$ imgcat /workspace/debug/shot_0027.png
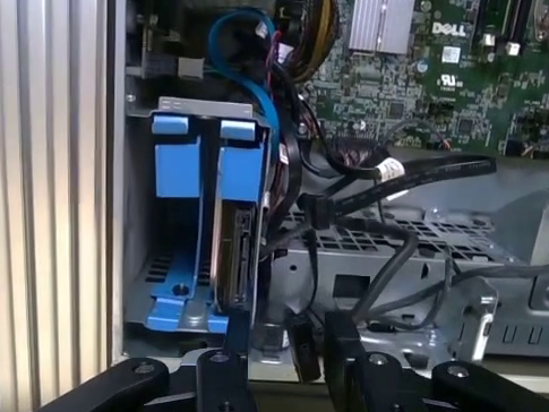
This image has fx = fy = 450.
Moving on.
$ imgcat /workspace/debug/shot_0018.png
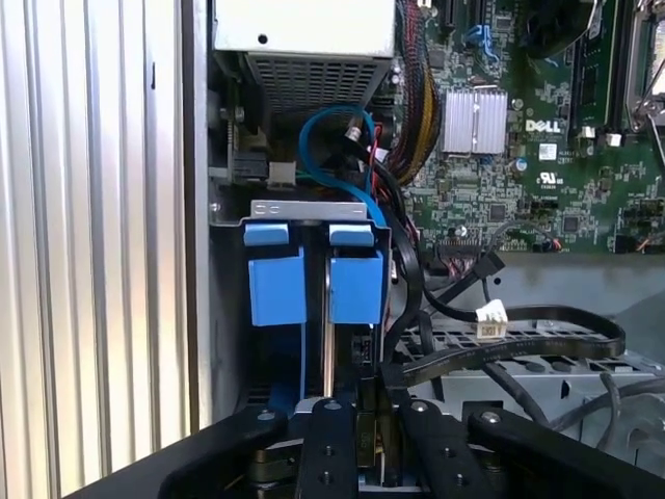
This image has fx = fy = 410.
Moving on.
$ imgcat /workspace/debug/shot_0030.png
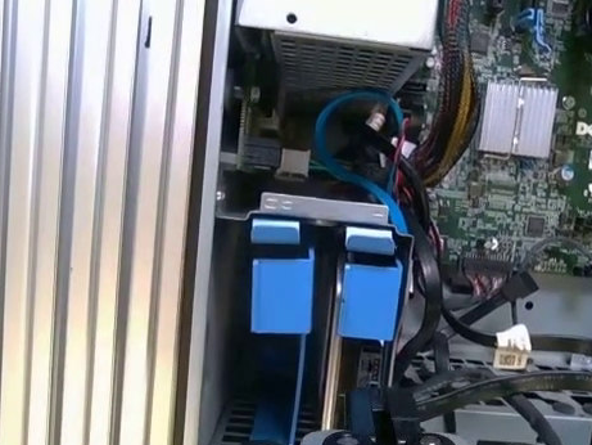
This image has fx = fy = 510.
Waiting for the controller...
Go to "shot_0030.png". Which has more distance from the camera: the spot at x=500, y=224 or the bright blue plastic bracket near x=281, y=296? spot at x=500, y=224
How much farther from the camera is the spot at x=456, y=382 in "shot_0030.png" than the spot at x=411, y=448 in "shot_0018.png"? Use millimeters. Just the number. 92
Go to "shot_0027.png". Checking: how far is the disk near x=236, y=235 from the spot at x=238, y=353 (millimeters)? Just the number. 117
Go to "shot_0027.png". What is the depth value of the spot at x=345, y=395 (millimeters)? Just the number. 118
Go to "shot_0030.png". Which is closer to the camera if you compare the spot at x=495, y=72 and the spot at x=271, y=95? spot at x=271, y=95
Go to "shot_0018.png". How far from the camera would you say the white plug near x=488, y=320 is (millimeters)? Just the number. 292
